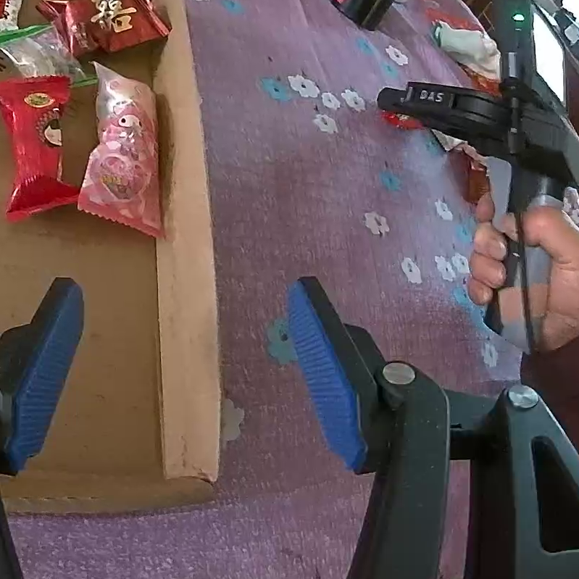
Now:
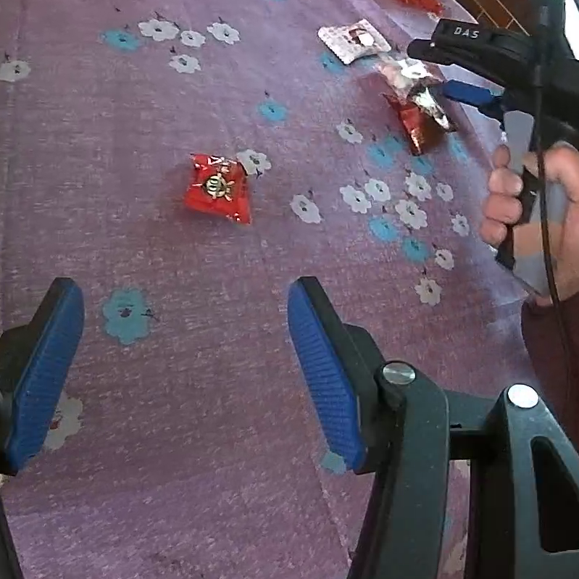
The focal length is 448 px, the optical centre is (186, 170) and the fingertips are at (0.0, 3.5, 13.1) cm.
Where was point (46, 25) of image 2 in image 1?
[210, 60]
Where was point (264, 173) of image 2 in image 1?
[384, 234]
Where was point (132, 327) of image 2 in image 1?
[287, 351]
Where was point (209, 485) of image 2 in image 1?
[330, 492]
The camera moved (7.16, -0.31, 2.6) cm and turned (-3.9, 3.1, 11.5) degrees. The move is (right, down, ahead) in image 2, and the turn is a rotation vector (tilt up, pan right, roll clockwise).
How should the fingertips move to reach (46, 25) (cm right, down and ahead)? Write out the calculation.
Match in image 1: (210, 60)
Lens distortion: too large to triangulate
Depth by eye ≈ 26.0 cm
Right of the camera ≈ -8.7 cm
Down from the camera ≈ -9.0 cm
From the fingertips = (right, down, depth) - fingertips = (-8.7, -9.0, 26.0) - (0.0, 3.5, 13.1) = (-8.7, -12.5, 12.9) cm
If I closed now, would that point be between the fingertips? no
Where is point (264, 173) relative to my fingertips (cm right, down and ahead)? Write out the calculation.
Match in image 1: (384, 234)
Lens distortion: too large to triangulate
Depth by eye ≈ 24.3 cm
Right of the camera = (x - centre x) · depth / focal length = (264 - 186) · 24.3 / 448 = 4.2 cm
Down from the camera = (y - centre y) · depth / focal length = (173 - 170) · 24.3 / 448 = 0.2 cm
From the fingertips = (right, down, depth) - fingertips = (4.2, 0.2, 24.3) - (0.0, 3.5, 13.1) = (4.2, -3.3, 11.2) cm
If I closed now, would that point be between the fingertips? no
